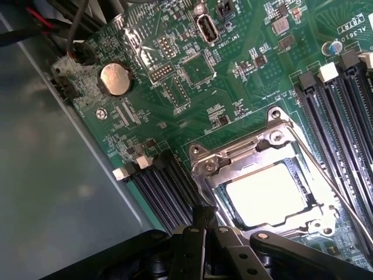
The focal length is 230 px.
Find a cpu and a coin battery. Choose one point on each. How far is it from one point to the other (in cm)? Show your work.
Cpu: at (267, 194), depth ~ 15.2 cm
Coin battery: at (116, 78), depth ~ 14.5 cm
Gap across the image ~ 12.3 cm
Depth gap = 15.2 - 14.5 = 0.7 cm
Distance = sqrt(gap across the image**2 + depth gap**2) = sqrt(12.3**2 + 0.7**2) = 12.3 cm
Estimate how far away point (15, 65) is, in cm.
13.5
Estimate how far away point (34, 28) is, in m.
0.12
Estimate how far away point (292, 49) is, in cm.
12.7
